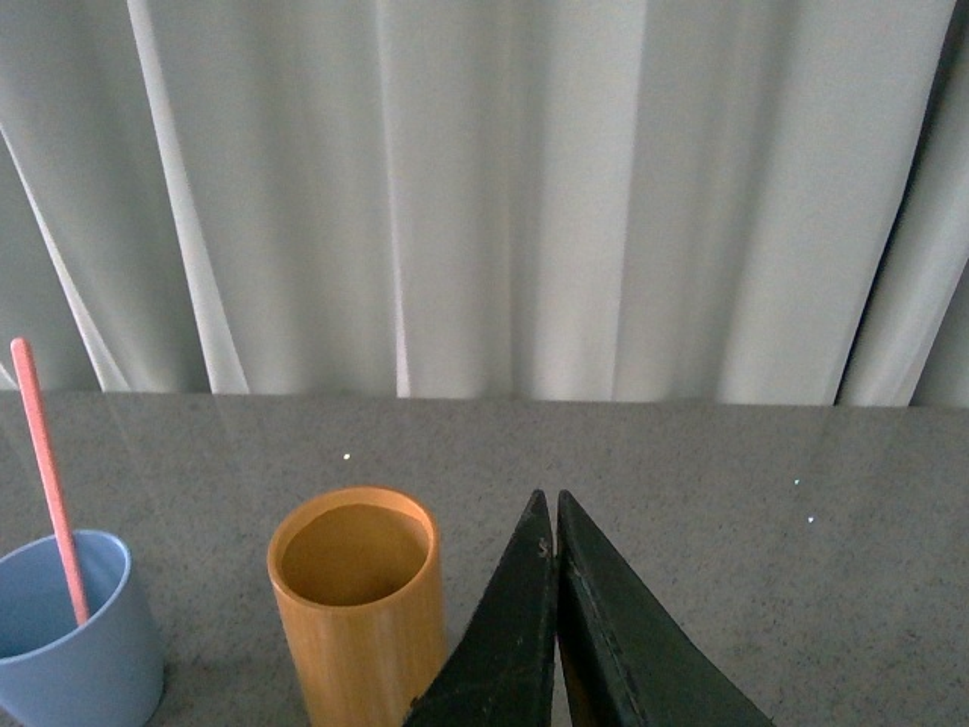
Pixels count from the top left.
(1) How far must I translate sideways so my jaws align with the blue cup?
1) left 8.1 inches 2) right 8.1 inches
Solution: 1
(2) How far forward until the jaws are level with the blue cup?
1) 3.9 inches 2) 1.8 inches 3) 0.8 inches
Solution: 1
